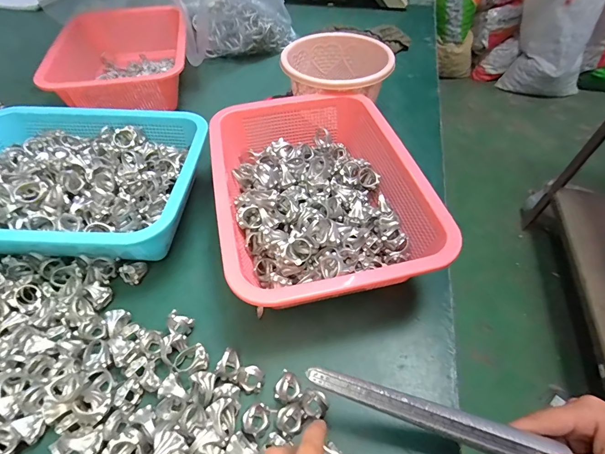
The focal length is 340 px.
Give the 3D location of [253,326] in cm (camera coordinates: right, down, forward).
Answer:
(-4.4, 9.0, 30.4)

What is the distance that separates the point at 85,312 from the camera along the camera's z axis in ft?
1.01

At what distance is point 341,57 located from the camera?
1.708ft

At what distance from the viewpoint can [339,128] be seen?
440 millimetres

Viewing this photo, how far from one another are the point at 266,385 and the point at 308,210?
0.15m

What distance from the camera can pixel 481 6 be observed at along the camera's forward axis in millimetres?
1740

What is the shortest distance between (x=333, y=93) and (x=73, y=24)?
18.07 inches

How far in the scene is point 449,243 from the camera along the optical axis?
271 millimetres

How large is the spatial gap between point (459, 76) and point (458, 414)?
222.7cm

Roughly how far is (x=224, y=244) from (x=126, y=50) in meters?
0.56

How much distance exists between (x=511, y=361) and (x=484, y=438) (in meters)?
0.98

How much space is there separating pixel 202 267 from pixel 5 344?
168 mm

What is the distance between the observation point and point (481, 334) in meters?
1.08

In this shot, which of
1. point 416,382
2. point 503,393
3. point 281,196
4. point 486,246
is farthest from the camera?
point 486,246

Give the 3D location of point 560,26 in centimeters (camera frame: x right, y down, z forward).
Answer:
(113.5, -88.4, 149.8)

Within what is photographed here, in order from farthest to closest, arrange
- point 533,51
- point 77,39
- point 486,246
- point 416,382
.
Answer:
point 533,51, point 486,246, point 77,39, point 416,382

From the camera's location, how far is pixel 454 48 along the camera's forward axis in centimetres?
190.8

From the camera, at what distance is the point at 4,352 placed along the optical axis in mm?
277

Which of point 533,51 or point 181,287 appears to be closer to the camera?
point 181,287

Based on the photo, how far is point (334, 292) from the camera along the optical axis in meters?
0.26

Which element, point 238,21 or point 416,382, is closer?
point 416,382

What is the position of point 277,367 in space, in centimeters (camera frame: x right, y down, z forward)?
(-2.1, 11.7, 28.2)

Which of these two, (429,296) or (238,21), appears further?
(238,21)
